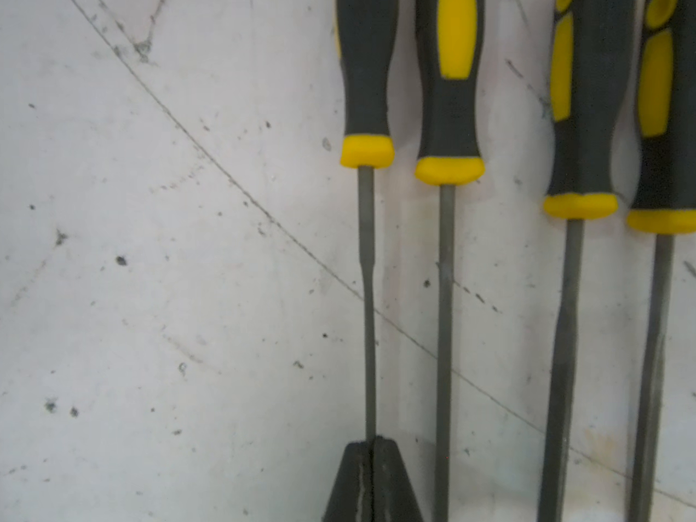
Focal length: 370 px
From the viewpoint of this shot, is the outermost file near (366, 72) under 5.3 inches away? Reply YES or NO.
YES.

what's the real distance the point at (305, 479) to the point at (637, 52)
Report lengths in inches. No need to be exact.
6 inches.

How far away does the point at (677, 39) sit from the point where this was shot in inches? No need to be exact.
3 inches.

Let me know the depth of the point at (311, 215). Report lengths in inches. No need to be exact.
4 inches.

Estimate, in the real 3D scene, the distance from the point at (677, 39) to the point at (311, 215). Report lengths in inches. No need to be exact.
4 inches.

